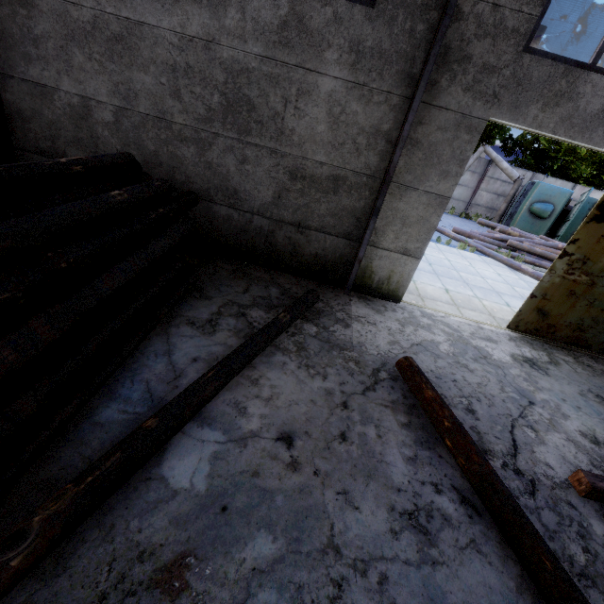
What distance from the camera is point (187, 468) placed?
3.01m

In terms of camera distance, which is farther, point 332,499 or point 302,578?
point 332,499

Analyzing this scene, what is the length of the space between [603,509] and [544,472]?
668 mm

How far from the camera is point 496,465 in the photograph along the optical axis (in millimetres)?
3926

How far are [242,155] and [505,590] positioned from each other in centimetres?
708

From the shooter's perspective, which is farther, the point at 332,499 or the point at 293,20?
the point at 293,20

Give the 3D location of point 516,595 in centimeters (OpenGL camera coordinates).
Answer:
(196, -269, -276)

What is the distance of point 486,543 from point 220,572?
264cm

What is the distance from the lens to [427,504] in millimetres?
3281

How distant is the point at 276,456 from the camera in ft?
10.9

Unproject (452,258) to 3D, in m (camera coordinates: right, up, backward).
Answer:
(5.94, 1.73, -11.91)

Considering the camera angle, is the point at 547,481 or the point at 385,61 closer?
the point at 547,481

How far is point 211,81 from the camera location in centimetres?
540

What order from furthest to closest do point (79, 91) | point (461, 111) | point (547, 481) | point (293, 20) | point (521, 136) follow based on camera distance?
1. point (521, 136)
2. point (79, 91)
3. point (461, 111)
4. point (293, 20)
5. point (547, 481)

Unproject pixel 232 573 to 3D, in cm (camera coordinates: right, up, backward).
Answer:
(-56, -218, -243)

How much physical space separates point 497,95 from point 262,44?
4013 millimetres

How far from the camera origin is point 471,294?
9.07 metres

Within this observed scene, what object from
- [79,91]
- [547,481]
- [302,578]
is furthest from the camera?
[79,91]

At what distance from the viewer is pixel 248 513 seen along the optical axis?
2.81m

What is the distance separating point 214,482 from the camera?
9.71 ft

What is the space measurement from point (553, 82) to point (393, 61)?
259 centimetres

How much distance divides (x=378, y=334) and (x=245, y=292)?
2749mm

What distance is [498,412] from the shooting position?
15.7 ft
